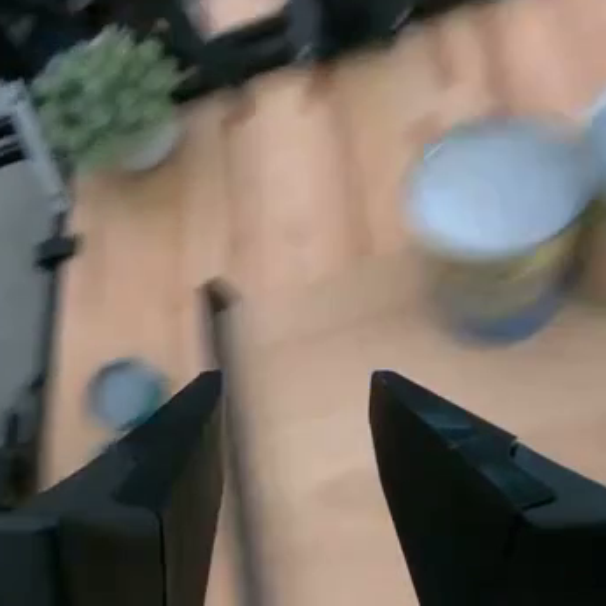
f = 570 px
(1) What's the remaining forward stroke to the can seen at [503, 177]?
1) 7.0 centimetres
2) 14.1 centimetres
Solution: 2)
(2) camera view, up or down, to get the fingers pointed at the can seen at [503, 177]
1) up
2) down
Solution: 1)
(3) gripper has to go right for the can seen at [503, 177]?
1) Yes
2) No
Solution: 1)
